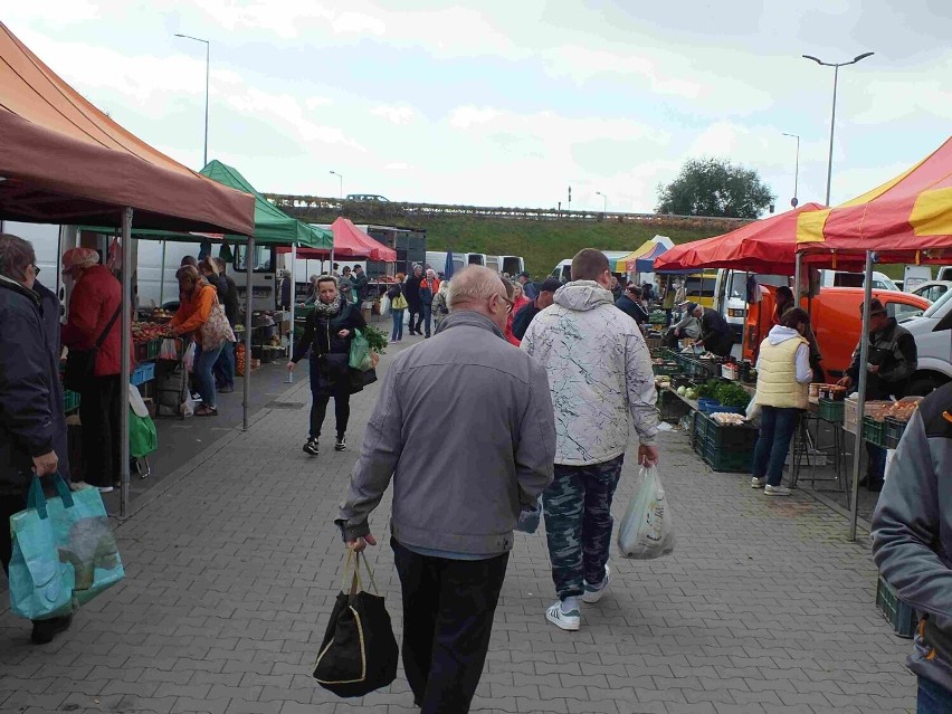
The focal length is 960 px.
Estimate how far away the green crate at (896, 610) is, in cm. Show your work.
Edges: (879, 575), (911, 638)
Actual size ≈ 40.4 cm
Apparent size = sqrt((911 - 879)^2 + (638 - 575)^2) = 71 px
Depth = focal length * actual size / apparent size = 960 * 40.4 / 71 = 546.3 cm
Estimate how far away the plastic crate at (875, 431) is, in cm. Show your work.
Edges: (870, 416), (870, 445)
Actual size ≈ 21.8 cm
Apparent size = 445 - 416 = 29 px
Depth = focal length * actual size / apparent size = 960 * 21.8 / 29 = 721.7 cm
